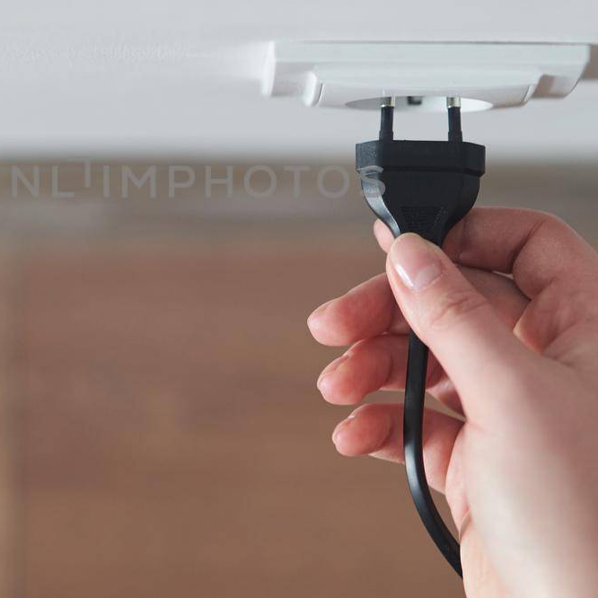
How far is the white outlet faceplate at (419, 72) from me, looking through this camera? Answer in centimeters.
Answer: 27.0
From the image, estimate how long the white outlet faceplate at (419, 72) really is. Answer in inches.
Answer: 3.3
